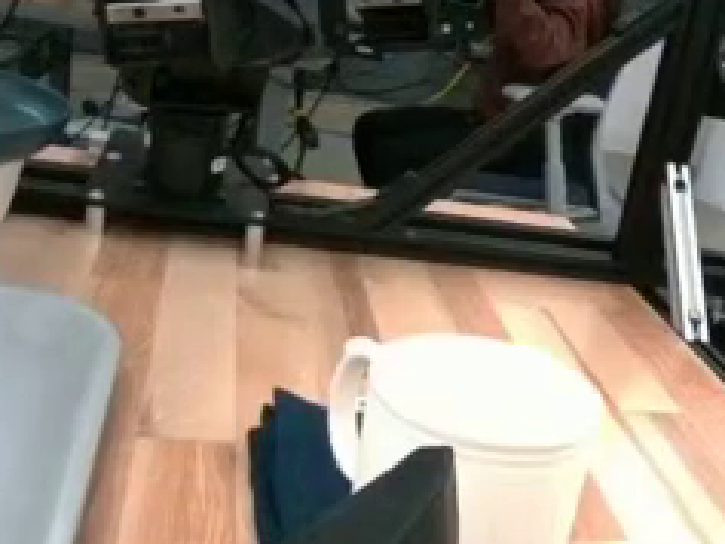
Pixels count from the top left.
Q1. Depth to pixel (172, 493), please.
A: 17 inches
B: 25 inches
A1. A

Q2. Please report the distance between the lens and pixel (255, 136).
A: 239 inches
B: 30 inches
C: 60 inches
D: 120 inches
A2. B

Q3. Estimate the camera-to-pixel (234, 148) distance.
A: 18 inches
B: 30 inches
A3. B

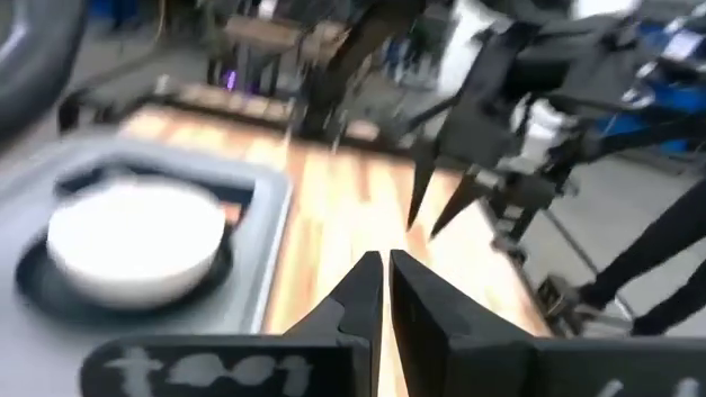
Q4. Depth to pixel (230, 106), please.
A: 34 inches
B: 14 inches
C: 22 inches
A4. A

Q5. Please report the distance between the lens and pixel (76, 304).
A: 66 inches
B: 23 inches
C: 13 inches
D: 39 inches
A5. C

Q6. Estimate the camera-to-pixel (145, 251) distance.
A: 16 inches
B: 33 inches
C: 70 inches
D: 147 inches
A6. A

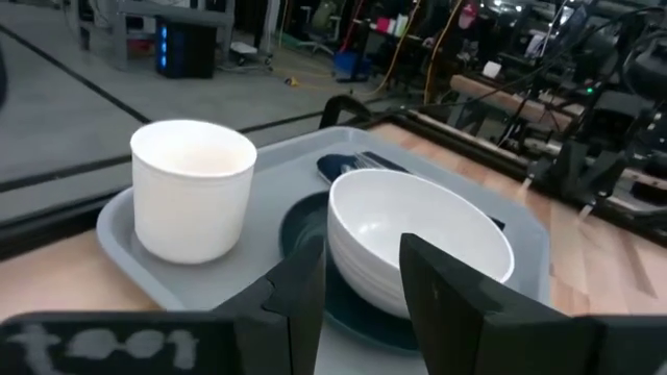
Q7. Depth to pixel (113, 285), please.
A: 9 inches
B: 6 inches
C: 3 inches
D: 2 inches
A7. A

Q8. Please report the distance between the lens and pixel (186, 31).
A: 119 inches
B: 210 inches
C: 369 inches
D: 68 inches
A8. A

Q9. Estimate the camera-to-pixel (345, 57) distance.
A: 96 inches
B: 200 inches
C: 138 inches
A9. B

